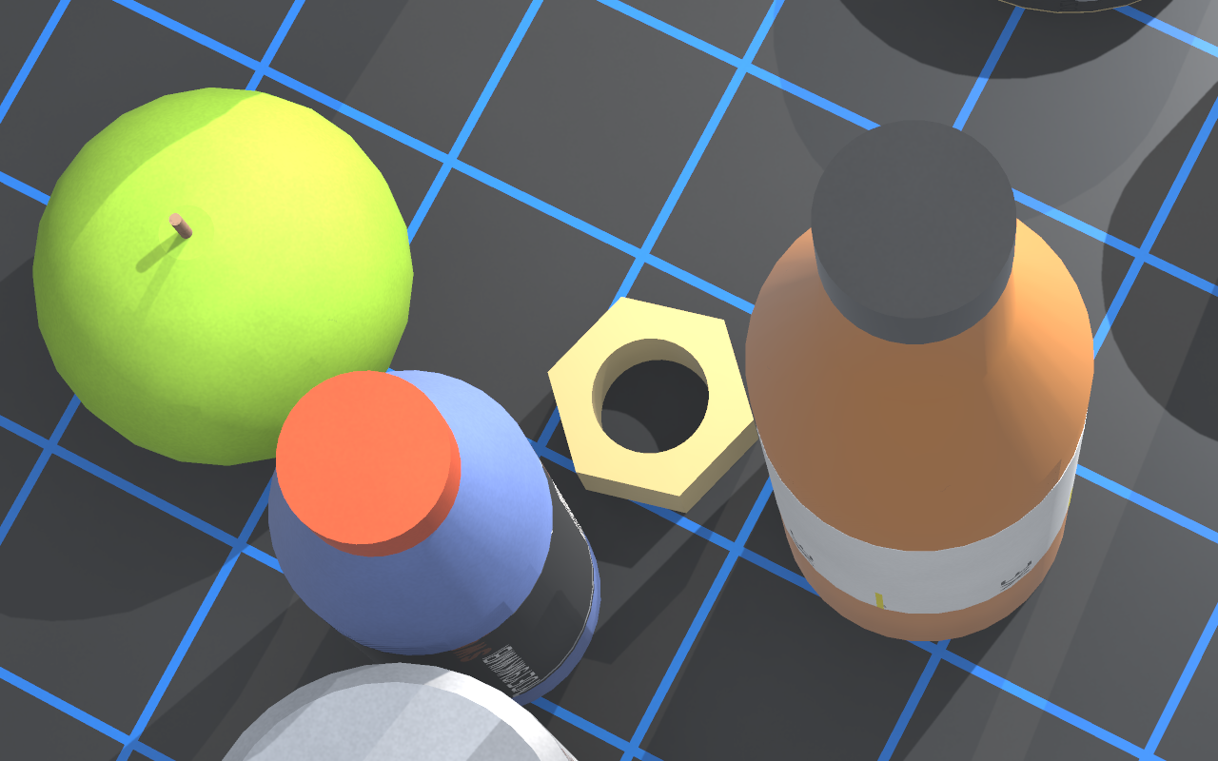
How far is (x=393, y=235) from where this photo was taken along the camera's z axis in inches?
27.70

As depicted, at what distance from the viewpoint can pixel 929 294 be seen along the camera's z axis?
50.1 cm

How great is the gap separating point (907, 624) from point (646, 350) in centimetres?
8.3

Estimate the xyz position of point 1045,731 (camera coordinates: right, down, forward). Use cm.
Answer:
(9.1, 7.3, 71.5)

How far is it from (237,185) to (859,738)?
173 mm

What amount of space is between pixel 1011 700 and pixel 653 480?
8.8 centimetres

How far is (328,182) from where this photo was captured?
69.1 cm

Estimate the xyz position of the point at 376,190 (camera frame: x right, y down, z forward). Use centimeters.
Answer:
(-4.7, -3.9, 70.3)

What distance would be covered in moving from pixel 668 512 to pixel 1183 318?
0.117 m

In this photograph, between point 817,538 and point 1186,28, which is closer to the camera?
point 817,538

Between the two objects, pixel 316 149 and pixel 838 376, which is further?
pixel 316 149

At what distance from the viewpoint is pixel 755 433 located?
726 millimetres

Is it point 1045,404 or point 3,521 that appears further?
point 3,521

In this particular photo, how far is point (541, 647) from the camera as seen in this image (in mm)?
682

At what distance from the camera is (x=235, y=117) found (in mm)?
694

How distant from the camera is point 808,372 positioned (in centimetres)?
56.6

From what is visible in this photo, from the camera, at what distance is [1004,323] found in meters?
0.539

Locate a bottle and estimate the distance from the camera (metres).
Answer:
[920, 387], 0.544 metres
